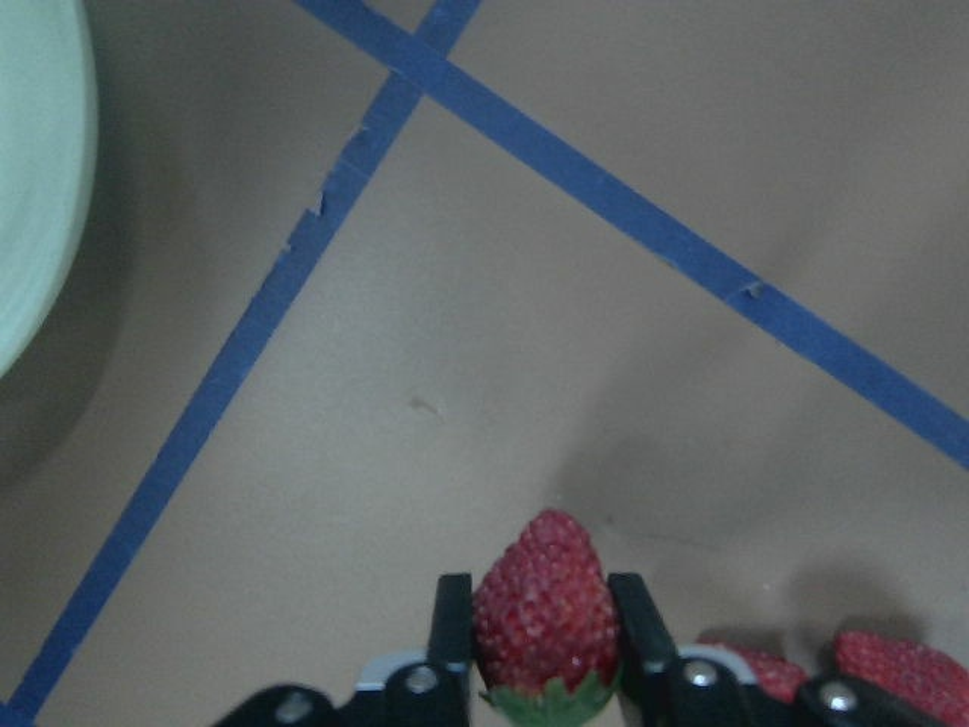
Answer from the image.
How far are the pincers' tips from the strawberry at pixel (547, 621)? 33 mm
